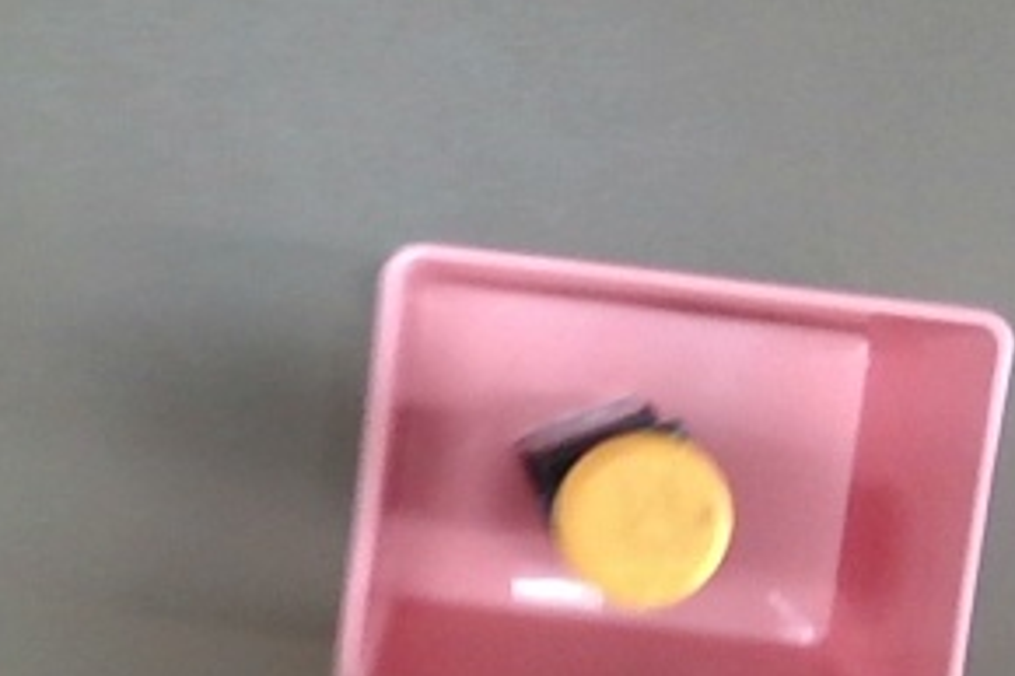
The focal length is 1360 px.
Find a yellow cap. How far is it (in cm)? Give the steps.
Pixel: (642, 509)
Edge pixels: (583, 456), (707, 580)
Apparent size = √((707 − 583)² + (580 − 456)²) = 175 px
Real size ≈ 3.9 cm
Distance = focal length × real size ÷ apparent size = 1360 × 3.9 ÷ 175 = 30.3 cm
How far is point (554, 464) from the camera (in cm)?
36.0
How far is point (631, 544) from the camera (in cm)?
29.9
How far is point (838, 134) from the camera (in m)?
0.372
